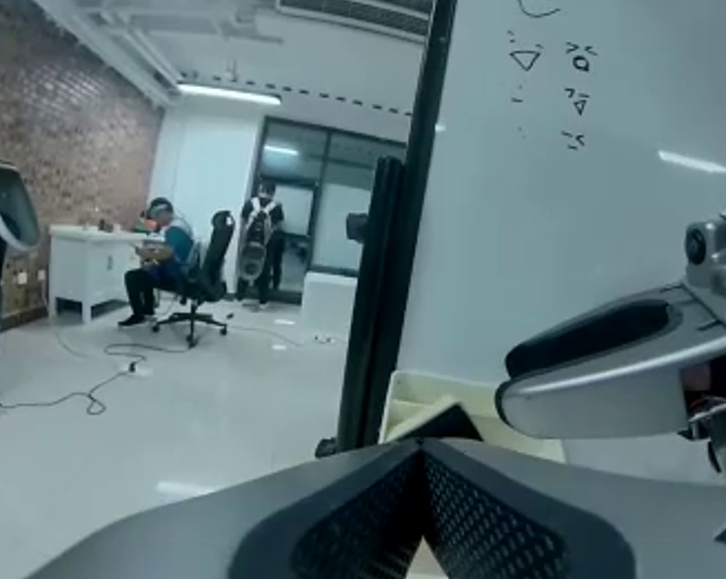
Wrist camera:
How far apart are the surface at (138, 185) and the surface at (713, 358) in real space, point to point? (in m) 4.819
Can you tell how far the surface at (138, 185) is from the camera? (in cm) 372.3
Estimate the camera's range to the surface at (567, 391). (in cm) 11.3
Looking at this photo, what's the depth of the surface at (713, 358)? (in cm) 7.7
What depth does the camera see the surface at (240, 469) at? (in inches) 58.2
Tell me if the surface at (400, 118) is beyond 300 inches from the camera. no
